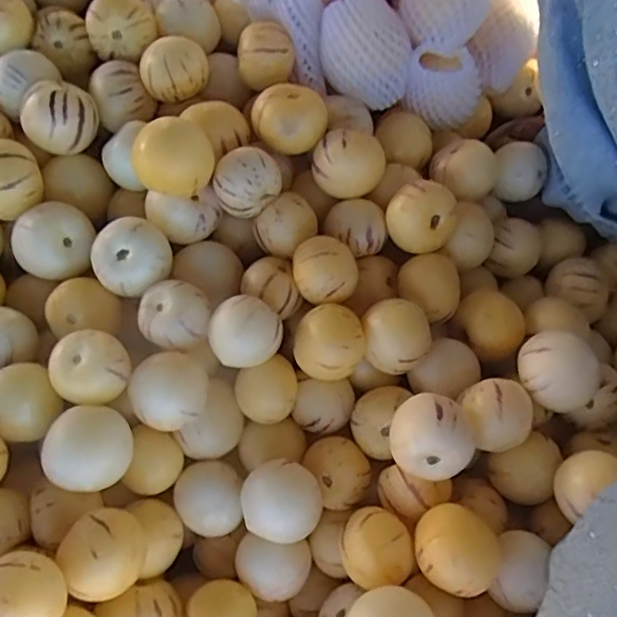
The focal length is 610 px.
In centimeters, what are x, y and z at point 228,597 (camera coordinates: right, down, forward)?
(-5.8, 20.9, 44.2)

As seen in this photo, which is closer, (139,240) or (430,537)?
(430,537)

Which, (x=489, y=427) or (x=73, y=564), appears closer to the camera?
(x=73, y=564)

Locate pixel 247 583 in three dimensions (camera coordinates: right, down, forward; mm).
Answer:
(-45, 204, 453)

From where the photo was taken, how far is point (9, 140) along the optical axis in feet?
1.529

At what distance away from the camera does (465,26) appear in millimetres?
505

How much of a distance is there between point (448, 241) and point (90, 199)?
0.297 metres

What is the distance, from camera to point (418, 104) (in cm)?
53.2

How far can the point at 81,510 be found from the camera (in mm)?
416

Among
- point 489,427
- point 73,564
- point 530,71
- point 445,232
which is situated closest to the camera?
point 73,564

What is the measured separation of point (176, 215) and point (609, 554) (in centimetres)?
35.9

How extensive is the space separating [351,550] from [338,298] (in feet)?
0.585

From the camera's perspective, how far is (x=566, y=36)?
333mm

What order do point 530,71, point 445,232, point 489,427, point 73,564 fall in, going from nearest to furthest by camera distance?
point 73,564
point 489,427
point 445,232
point 530,71

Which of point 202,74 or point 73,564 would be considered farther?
point 202,74

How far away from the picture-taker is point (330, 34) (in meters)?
0.492

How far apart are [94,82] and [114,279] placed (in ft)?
0.569

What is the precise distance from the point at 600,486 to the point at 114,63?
1.593 ft

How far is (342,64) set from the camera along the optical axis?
495 millimetres

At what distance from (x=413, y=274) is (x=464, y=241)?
0.050 m

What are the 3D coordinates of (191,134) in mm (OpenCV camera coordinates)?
(-86, -128, 450)

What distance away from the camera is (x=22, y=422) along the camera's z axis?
1.382 feet

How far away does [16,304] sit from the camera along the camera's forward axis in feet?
1.594
